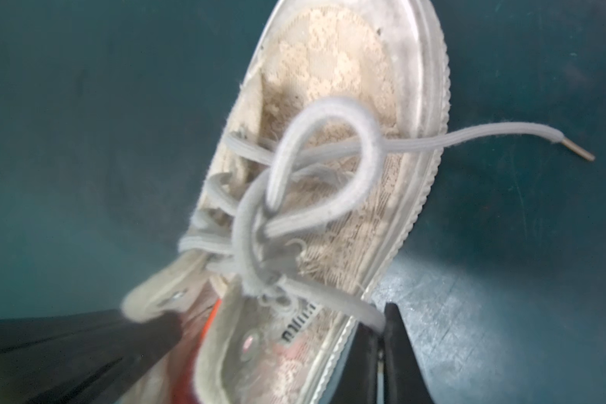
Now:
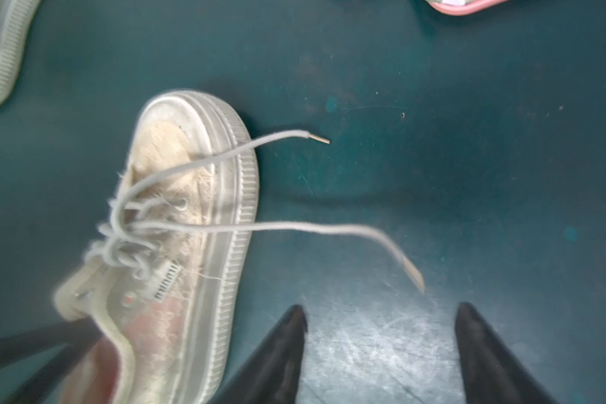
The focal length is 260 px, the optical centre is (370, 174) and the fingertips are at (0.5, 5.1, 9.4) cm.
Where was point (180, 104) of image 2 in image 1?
out of view
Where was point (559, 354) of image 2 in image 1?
out of view
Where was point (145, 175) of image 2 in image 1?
[277, 101]
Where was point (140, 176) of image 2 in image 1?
[270, 98]
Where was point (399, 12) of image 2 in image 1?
out of view
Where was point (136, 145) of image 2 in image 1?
[275, 34]
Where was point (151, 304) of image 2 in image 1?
[273, 347]
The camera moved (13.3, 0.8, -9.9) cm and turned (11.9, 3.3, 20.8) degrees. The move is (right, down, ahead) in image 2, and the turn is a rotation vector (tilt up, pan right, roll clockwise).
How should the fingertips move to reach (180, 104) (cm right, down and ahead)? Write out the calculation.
Same point in image 1: out of view, so can't triangulate
Depth ≈ 20.8 cm
Right of the camera ≈ -15.3 cm
Down from the camera ≈ -5.2 cm
From the fingertips = (right, down, depth) − fingertips = (-15.3, -5.2, 20.8) − (0.5, 5.1, 9.4) = (-15.8, -10.3, 11.4) cm
Between the fingers? no
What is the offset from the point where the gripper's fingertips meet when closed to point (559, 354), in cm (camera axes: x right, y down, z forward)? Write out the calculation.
Same point in image 1: out of view, so can't triangulate
Depth ≈ 18.3 cm
Right of the camera ≈ 13.3 cm
Down from the camera ≈ 11.9 cm
From the fingertips = (right, down, depth) − fingertips = (13.3, 11.9, 18.3) − (0.5, 5.1, 9.4) = (12.8, 6.8, 8.9) cm
Between the fingers? no
